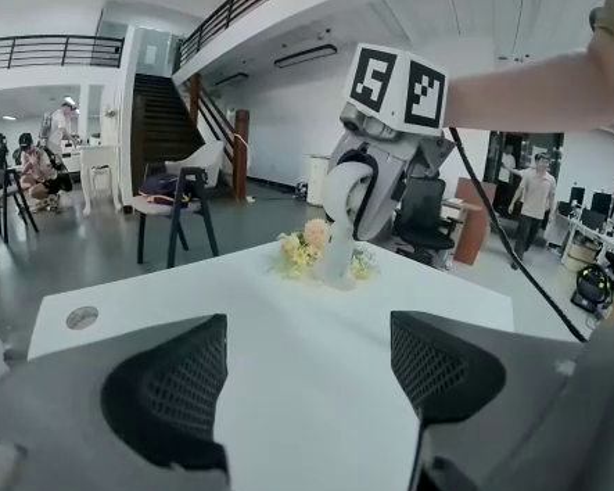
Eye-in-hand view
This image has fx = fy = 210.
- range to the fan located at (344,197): 21.4 centimetres
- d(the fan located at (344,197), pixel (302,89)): 395.6 centimetres
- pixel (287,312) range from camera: 35.1 centimetres
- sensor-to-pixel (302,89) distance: 309.2 centimetres
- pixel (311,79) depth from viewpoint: 293.4 centimetres
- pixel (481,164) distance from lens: 197.0 centimetres
